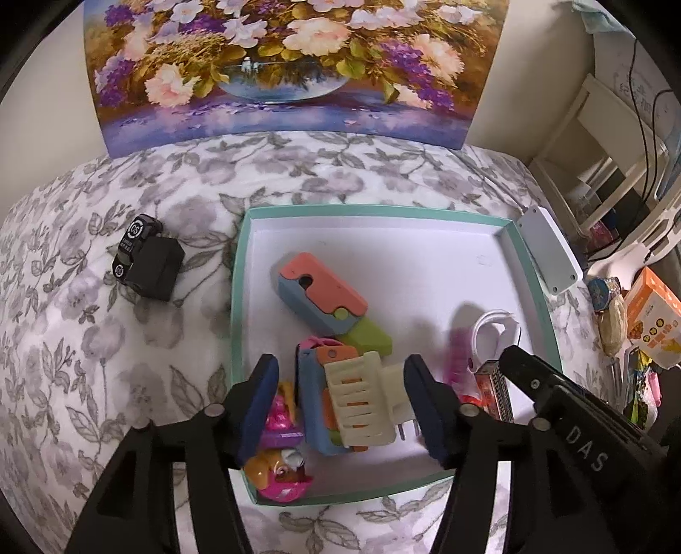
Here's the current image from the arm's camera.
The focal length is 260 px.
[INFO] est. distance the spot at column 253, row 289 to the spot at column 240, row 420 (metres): 0.154
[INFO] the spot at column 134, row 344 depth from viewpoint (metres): 0.179
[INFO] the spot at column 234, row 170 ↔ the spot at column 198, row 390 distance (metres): 0.244
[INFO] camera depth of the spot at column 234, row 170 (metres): 0.270
